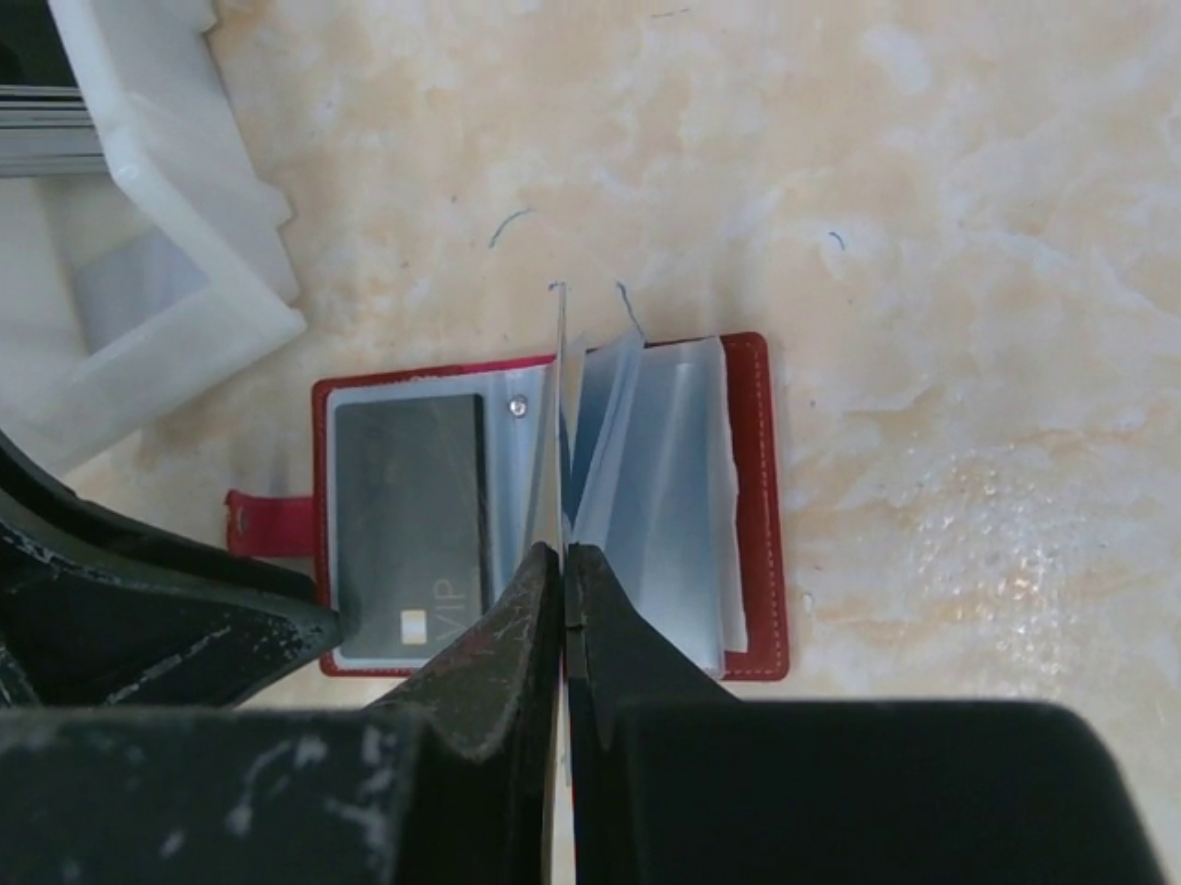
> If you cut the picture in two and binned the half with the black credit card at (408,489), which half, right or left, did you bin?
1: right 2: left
2
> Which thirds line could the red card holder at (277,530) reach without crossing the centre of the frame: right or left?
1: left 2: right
1
